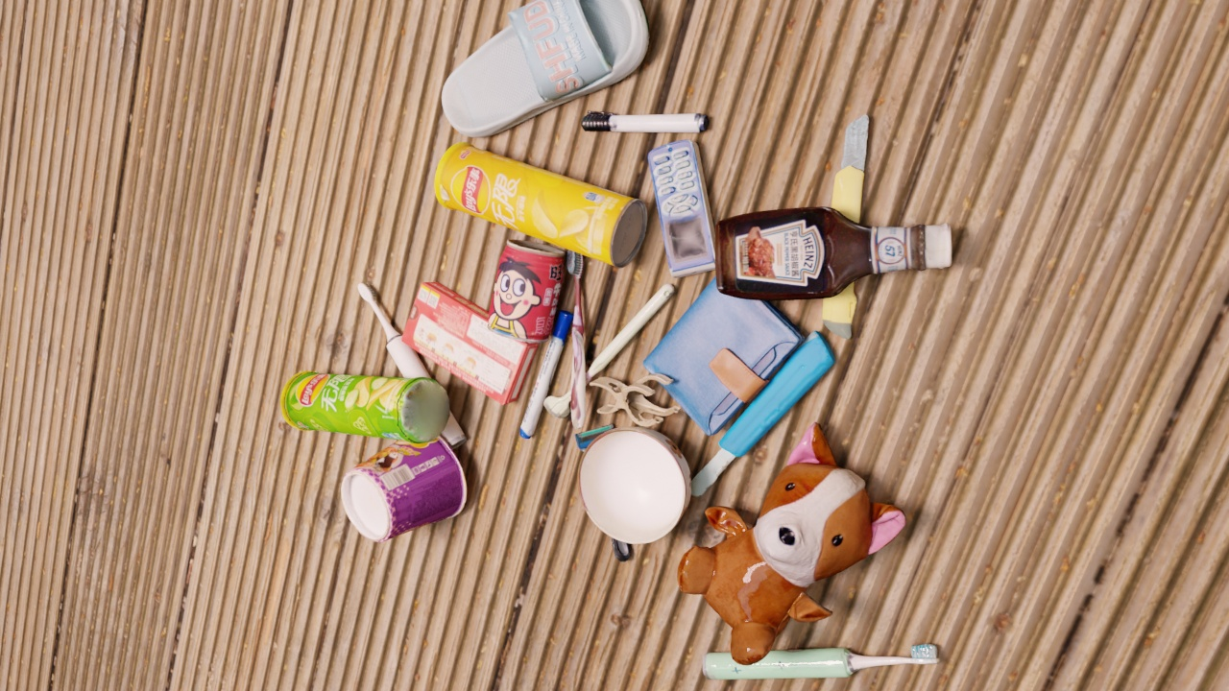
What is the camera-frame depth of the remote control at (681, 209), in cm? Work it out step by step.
Edges: (671, 142), (697, 273)
Actual size across the line of sight ≈ 12.7 cm
Size in pixels = sqrt((697 - 671)^2 + (273 - 142)^2) = 134 px
Focal length ≈ 880 px
Distance = focal length * actual size / size in pixels = 880 * 12.7 / 134 = 83.4 cm
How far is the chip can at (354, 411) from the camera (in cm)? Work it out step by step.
Edges: (279, 403), (450, 412)
Actual size across the line of sight ≈ 19.1 cm
Size in pixels = sqrt((450 - 279)^2 + (412 - 403)^2) = 171 px
Distance = focal length * actual size / size in pixels = 880 * 19.1 / 171 = 98.3 cm
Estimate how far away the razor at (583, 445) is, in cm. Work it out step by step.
Edges: (591, 429), (630, 557)
Actual size across the line of sight ≈ 13.9 cm
Size in pixels = sqrt((630 - 591)^2 + (557 - 429)^2) = 134 px
Distance = focal length * actual size / size in pixels = 880 * 13.9 / 134 = 91.3 cm
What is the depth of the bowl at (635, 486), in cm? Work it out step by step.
Edges: (635, 427), (635, 545)
Actual size across the line of sight ≈ 11.6 cm
Size in pixels = 545 - 427 = 118 px
Distance = focal length * actual size / size in pixels = 880 * 11.6 / 118 = 86.5 cm
